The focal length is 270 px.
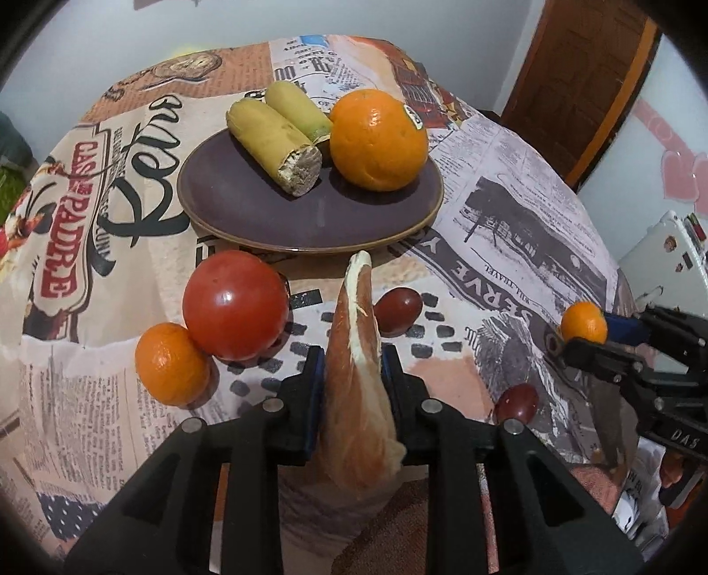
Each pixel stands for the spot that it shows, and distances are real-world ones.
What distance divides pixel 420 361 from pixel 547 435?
0.09 meters

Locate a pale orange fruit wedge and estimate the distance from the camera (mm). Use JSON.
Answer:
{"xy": [354, 319], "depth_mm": 98}

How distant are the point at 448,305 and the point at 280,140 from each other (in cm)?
14.5

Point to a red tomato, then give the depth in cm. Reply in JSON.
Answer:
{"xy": [234, 304], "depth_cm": 9.4}

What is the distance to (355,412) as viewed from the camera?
0.07 metres

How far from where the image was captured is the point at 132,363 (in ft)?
0.34

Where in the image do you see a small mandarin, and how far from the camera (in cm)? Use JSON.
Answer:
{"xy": [170, 364], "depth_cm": 8.7}

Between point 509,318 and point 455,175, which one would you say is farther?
point 455,175

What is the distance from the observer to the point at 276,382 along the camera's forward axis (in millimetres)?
115

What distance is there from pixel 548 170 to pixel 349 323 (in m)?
0.37

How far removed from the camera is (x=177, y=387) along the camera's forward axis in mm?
87

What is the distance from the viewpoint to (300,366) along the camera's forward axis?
0.394ft

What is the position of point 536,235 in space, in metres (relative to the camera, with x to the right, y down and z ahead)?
(0.161, -0.044, 0.199)

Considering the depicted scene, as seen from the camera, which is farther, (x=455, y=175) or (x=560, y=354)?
(x=455, y=175)

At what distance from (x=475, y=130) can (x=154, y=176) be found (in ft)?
1.19

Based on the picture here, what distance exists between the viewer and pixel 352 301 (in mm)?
104

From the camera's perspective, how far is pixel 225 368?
11.6cm

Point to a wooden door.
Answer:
(575, 79)

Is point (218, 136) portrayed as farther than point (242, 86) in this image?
No

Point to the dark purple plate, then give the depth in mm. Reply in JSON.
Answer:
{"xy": [265, 220], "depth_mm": 155}

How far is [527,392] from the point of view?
107 millimetres

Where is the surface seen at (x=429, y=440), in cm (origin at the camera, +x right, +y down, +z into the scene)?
(2.2, 4.5, 6.7)
